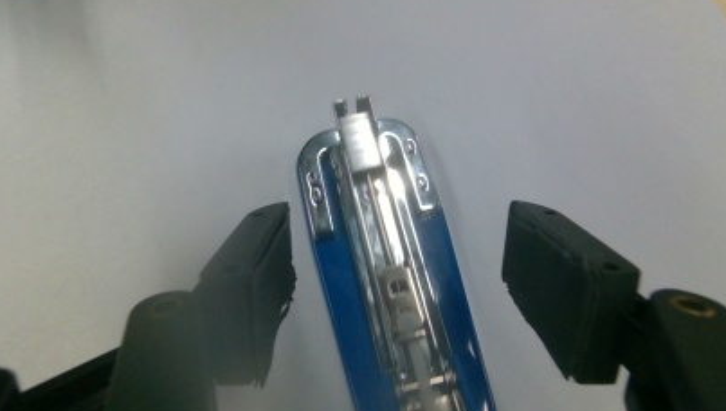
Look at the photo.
pixel of the stapler = x=388, y=280
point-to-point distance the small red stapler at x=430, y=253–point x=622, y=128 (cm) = Not visible.
